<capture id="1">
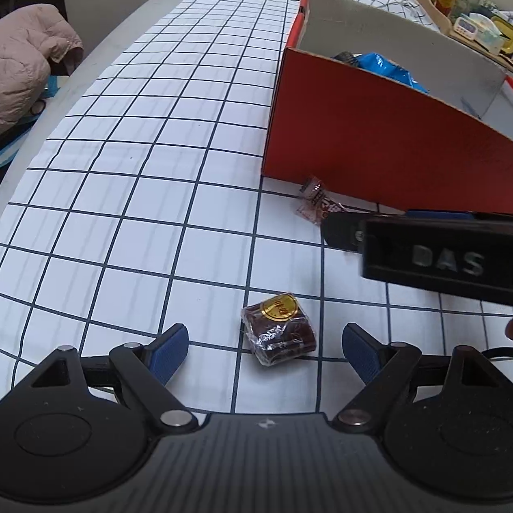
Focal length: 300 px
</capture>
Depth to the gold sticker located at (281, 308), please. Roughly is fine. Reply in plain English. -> The distance between the lens and the gold sticker located at (281, 308) is 6 inches.
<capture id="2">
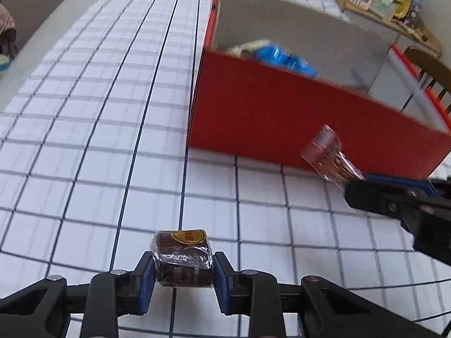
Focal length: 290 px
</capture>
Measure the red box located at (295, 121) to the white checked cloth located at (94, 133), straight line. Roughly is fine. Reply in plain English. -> The distance from the red box located at (295, 121) to the white checked cloth located at (94, 133) is 8 inches.
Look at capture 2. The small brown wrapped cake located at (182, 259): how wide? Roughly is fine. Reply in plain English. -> The width across the small brown wrapped cake located at (182, 259) works out to 1 inch.
